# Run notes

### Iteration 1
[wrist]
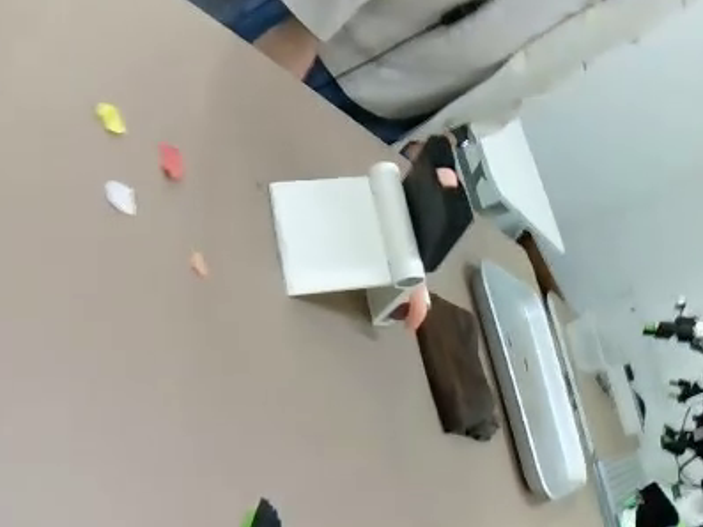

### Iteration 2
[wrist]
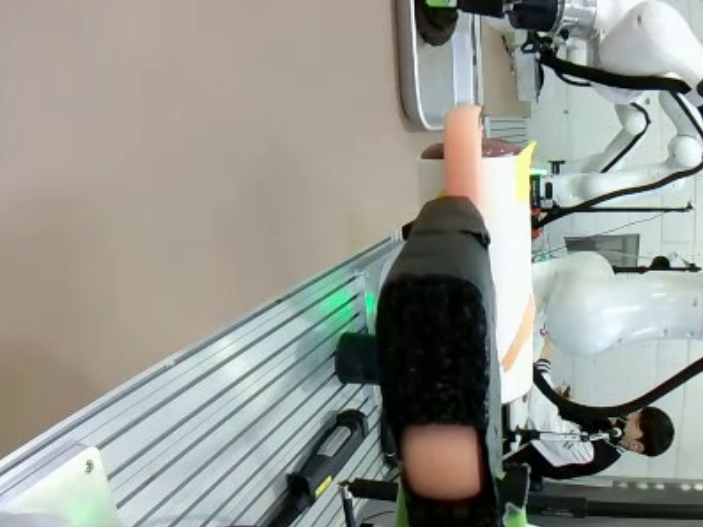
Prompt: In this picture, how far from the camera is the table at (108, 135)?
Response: 33.5 cm

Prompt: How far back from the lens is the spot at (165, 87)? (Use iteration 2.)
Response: 37.8 cm

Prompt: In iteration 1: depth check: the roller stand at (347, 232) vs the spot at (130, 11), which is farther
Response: the roller stand at (347, 232)

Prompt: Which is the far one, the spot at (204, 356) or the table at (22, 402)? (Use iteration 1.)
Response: the spot at (204, 356)

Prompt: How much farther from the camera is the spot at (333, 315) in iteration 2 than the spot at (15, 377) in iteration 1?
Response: 68.2 cm

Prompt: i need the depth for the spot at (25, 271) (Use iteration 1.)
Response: 30.3 cm

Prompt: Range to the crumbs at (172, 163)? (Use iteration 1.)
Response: 44.1 cm

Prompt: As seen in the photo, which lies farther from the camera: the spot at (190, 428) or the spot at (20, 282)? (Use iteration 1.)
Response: the spot at (190, 428)

